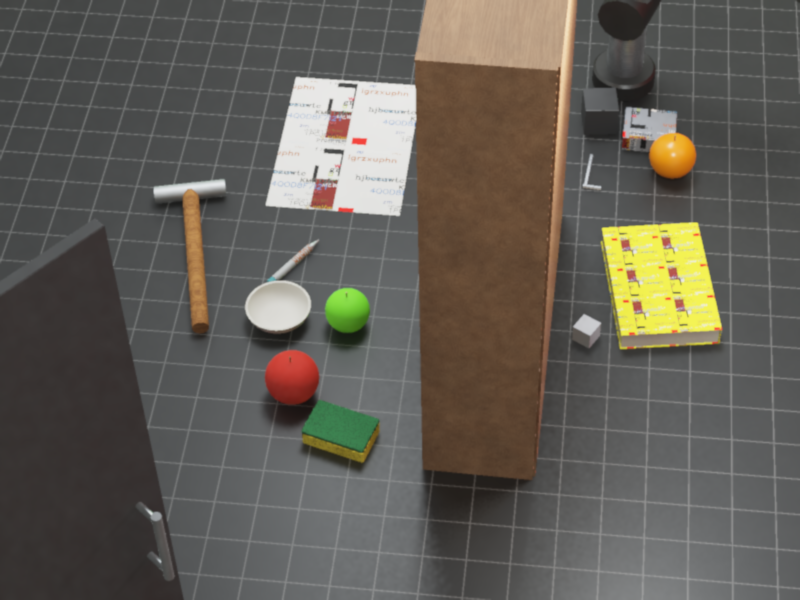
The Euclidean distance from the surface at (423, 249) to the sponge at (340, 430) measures 0.4 meters.
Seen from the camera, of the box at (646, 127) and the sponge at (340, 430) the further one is the box.
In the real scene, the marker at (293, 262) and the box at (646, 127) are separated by 0.6 meters, point to point.
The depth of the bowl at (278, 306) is 2.6 meters.
